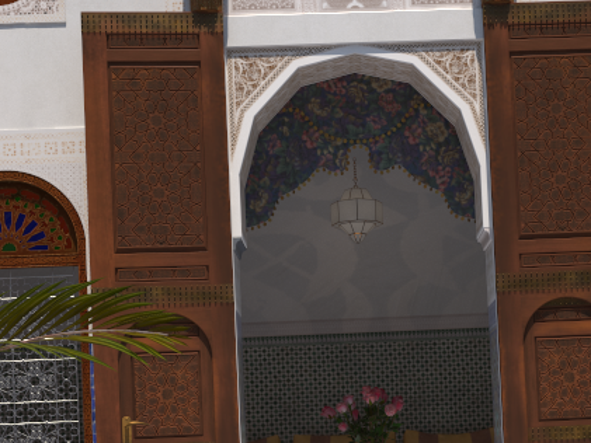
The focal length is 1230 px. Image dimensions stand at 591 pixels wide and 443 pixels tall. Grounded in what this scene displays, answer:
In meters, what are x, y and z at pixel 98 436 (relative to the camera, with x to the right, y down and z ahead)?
(-0.79, 0.87, 4.95)

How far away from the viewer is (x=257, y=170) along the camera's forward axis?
18.2ft

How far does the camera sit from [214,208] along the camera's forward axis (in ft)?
16.9

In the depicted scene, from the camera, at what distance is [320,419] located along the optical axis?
24.0 ft

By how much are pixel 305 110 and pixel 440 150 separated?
0.62 metres

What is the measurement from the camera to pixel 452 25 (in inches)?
209

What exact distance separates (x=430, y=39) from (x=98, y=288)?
1722 mm

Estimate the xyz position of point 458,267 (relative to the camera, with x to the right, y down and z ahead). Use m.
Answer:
(0.99, 0.27, 7.46)

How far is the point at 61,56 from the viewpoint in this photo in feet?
17.6

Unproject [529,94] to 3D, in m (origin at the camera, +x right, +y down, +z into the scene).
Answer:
(0.98, -0.52, 5.19)

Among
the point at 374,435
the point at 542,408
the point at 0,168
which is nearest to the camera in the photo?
the point at 542,408

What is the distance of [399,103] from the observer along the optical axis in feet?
18.2

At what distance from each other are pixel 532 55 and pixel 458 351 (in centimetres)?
259

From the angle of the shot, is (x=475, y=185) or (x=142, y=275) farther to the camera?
(x=475, y=185)

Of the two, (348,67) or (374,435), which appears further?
(374,435)

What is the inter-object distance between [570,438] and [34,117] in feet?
8.50

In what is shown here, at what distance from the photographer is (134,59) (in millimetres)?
5256

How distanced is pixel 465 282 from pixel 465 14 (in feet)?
8.10

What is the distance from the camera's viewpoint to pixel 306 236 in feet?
24.7

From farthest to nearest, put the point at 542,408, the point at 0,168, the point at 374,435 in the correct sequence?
the point at 374,435, the point at 0,168, the point at 542,408

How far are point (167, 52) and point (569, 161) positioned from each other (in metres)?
1.72

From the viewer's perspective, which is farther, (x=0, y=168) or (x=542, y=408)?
(x=0, y=168)

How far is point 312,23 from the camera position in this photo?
5.34m
